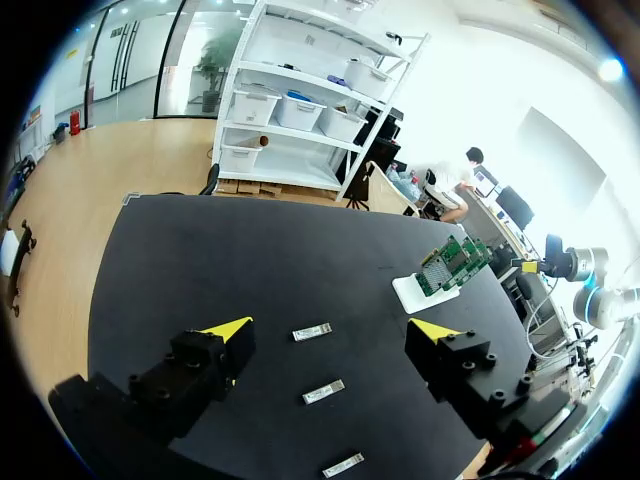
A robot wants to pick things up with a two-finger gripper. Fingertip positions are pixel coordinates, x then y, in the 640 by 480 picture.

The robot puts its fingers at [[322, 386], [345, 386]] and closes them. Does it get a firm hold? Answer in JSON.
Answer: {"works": false, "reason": "finger_hits_object"}

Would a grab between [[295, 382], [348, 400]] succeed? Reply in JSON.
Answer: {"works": false, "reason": "slips"}

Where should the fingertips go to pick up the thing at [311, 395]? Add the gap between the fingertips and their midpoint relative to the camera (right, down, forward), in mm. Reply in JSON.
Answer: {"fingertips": [[317, 380], [328, 403]], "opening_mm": 35, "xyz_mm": [-9, 188, 221]}

